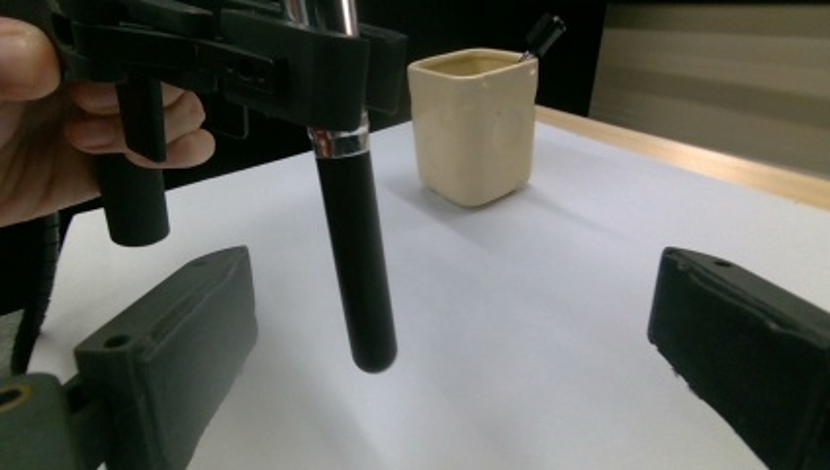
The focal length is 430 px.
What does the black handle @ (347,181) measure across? It's about 1.4 centimetres across.
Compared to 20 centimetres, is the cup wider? No.
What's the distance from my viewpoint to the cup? 29.3 centimetres, roughly.
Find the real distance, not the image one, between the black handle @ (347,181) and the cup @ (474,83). About 20.1 centimetres.
